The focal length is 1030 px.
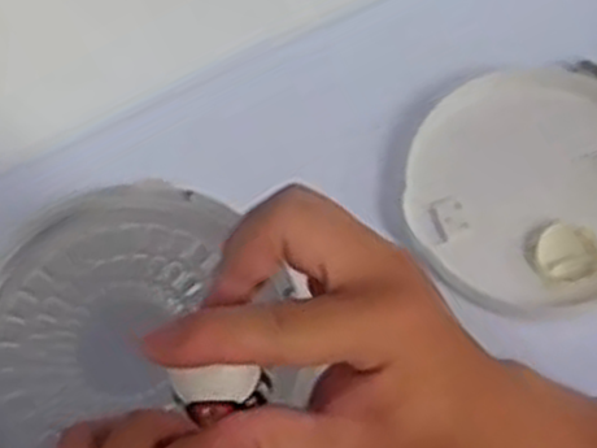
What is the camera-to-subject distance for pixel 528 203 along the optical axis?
0.799m

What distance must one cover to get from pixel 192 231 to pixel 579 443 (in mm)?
262

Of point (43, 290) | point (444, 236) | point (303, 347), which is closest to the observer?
point (303, 347)

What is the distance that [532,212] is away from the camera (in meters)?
0.796

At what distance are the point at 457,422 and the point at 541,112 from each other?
0.494 meters

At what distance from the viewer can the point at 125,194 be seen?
58.4 centimetres

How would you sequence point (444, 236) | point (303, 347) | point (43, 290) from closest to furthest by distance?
point (303, 347) < point (43, 290) < point (444, 236)

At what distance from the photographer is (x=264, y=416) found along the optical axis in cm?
35.8

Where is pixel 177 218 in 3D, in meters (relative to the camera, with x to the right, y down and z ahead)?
(-0.069, -0.003, 0.594)

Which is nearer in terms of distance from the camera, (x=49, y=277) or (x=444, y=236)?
(x=49, y=277)

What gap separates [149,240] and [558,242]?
327 mm

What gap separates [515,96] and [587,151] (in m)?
0.071

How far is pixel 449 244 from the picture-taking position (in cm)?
78.0

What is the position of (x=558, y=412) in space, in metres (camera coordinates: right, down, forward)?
(0.103, 0.074, 0.415)

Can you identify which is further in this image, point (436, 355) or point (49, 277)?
point (49, 277)

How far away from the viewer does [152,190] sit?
23.10 inches

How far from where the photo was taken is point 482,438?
1.239ft

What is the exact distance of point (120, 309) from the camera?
573 mm

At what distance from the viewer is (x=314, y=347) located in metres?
0.343

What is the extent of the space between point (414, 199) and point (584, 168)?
0.456 feet

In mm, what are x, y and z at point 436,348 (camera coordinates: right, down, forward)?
(48, 43, 365)

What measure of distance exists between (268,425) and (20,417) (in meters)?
0.237
